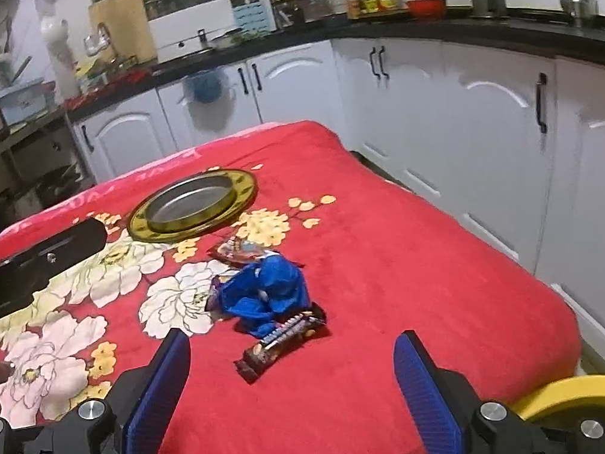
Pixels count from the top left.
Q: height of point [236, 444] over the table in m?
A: about 0.000m
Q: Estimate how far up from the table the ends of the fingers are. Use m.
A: about 0.118m
